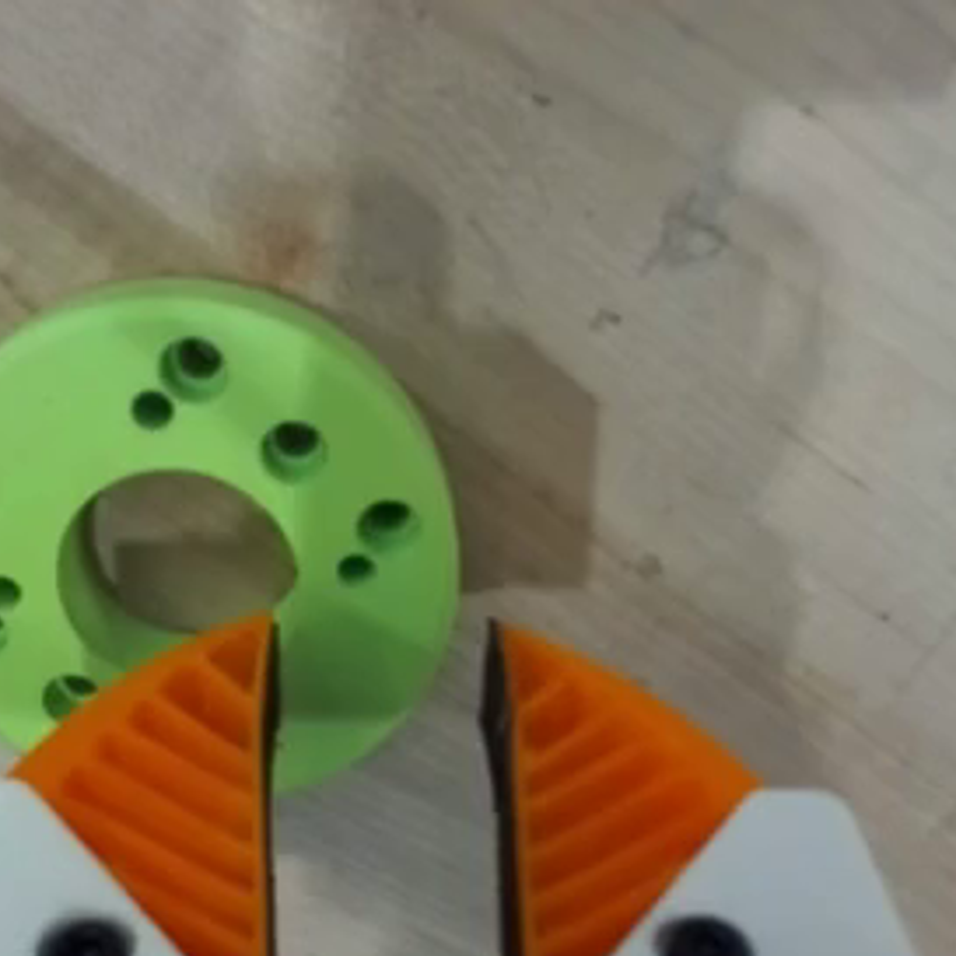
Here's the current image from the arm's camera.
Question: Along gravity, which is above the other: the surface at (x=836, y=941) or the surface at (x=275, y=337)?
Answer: The surface at (x=836, y=941)

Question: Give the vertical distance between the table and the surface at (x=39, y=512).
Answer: Approximately 1.9cm

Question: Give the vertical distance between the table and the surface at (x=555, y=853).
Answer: Approximately 11.4cm

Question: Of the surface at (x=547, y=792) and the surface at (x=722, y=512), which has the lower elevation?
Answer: The surface at (x=722, y=512)

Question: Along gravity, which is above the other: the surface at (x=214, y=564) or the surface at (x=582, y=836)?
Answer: The surface at (x=582, y=836)

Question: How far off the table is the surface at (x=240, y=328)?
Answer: Approximately 1.8cm

